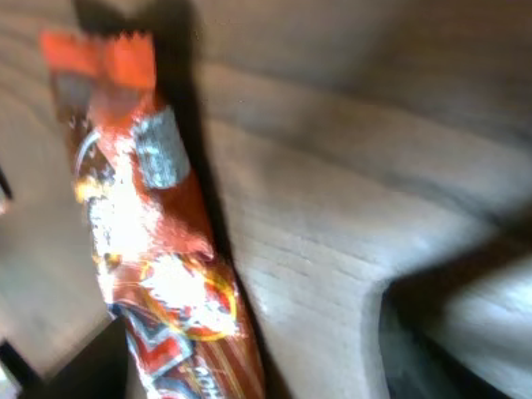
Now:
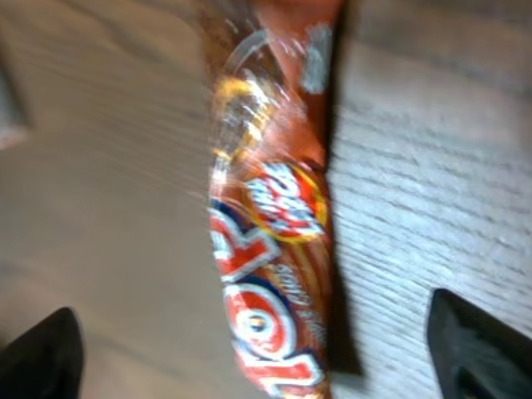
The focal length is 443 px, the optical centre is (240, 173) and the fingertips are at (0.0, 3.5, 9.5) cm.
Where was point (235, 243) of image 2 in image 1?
[145, 346]
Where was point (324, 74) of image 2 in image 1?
[174, 163]
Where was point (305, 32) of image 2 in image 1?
[126, 125]
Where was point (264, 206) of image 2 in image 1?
[168, 304]
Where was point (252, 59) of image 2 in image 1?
[87, 160]
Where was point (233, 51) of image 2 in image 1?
[76, 152]
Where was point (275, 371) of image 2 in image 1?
out of view
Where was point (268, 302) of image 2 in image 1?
out of view
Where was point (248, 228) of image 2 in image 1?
[155, 328]
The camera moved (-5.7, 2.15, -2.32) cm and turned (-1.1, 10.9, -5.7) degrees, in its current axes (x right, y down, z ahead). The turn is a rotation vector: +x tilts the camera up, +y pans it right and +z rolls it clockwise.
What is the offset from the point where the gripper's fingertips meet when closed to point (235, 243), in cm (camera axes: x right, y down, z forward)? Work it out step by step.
Same point in image 1: (145, 346)
Lens distortion: small
Without the rotation = (145, 346) rotated by (1.1, -10.9, 5.7) degrees = (35, 332)
Disparity in x = 35 − 235 = -200 px
Pixels from centre = 35 − 240 = -205 px
Depth = (focal length × move right − pixels from centre × move ahead) ÷ disparity = (443 × (-5.7) − (-205) × (-2.32)) ÷ (-200) = (-2525.1 − 475.6) ÷ (-200) = -3000.7 ÷ (-200) = 15.0 cm
Right of the camera = (x − centre x) × depth ÷ focal length = (235 − 240) × 15.0 ÷ 443 = -0.2 cm
Down from the camera = (y − centre y) × depth ÷ focal length = (243 − 173) × 15.0 ÷ 443 = 2.4 cm
From the fingertips = (right, down, depth) − fingertips = (-0.2, 2.4, 15.0) − (0.0, 3.5, 9.5) = (-0.2, -1.1, 5.5) cm
Would the fingertips close on that exact spot? no
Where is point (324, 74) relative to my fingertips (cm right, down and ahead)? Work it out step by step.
Same point in image 1: (174, 163)
Lens distortion: small
Without the rotation = (174, 163) rotated by (1.1, -10.9, 5.7) degrees = (86, 143)
Disparity in x = 86 − 324 = -238 px
Pixels from centre = 86 − 240 = -154 px
Depth = (focal length × move right − pixels from centre × move ahead) ÷ disparity = (443 × (-5.7) − (-154) × (-2.32)) ÷ (-238) = (-2525.1 − 357.28) ÷ (-238) = -2882.38 ÷ (-238) = 12.1 cm
Right of the camera = (x − centre x) × depth ÷ focal length = (324 − 240) × 12.1 ÷ 443 = 2.3 cm
Down from the camera = (y − centre y) × depth ÷ focal length = (74 − 173) × 12.1 ÷ 443 = -2.7 cm
From the fingertips = (right, down, depth) − fingertips = (2.3, -2.7, 12.1) − (0.0, 3.5, 9.5) = (2.3, -6.2, 2.6) cm
Would the fingertips close on that exact spot? no
